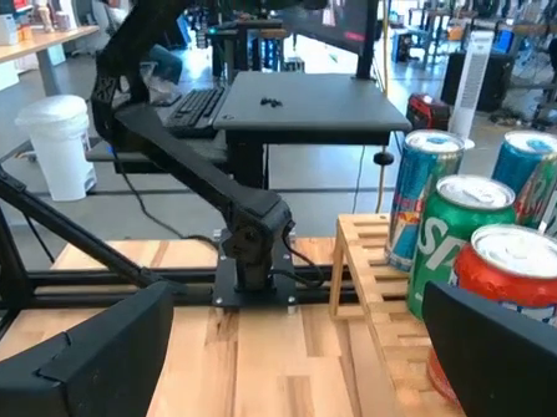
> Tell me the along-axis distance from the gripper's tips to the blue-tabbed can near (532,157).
24.2 centimeters.
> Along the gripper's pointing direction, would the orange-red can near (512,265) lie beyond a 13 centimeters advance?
Nope.
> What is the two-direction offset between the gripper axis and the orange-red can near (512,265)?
12.7 centimeters right, 4.3 centimeters down.
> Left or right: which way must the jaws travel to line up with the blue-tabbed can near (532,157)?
Right.
